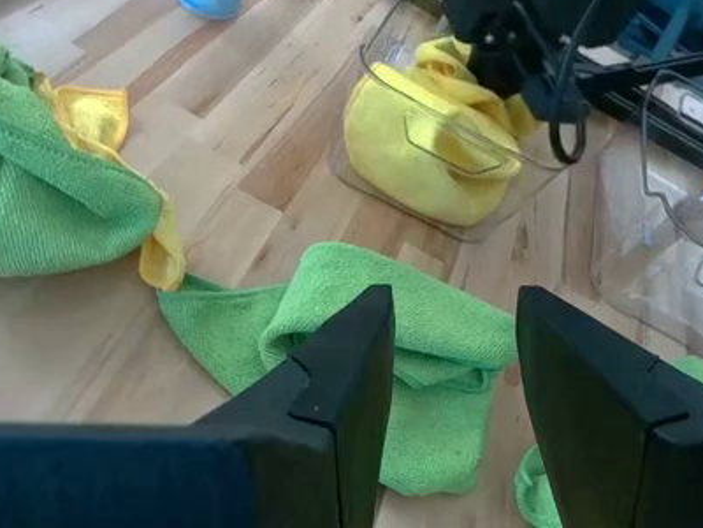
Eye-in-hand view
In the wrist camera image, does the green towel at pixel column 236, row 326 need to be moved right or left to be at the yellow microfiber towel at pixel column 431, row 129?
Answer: right
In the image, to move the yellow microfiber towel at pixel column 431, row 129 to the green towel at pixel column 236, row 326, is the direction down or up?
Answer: down
